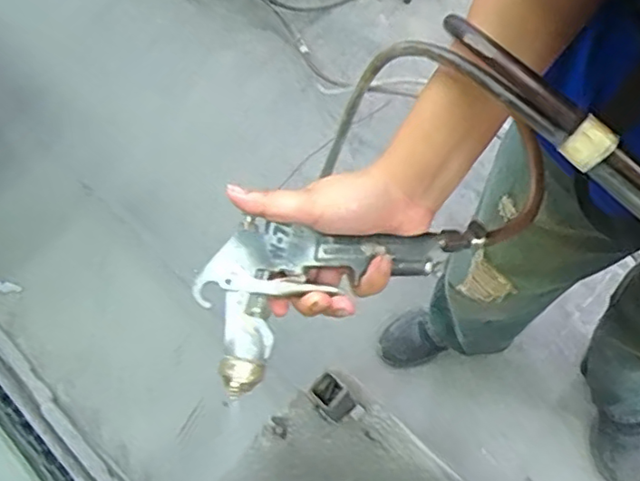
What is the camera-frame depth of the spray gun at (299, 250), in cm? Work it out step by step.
Edge pixels: (223, 385), (479, 222)
True size parallel to the image plane ≈ 20.7 cm
Size in pixels = √((479 − 223)² + (385 − 222)²) = 303 px
Focal length ≈ 600 px
Depth = focal length × true size / size in pixels = 600 × 20.7 / 303 = 41.0 cm
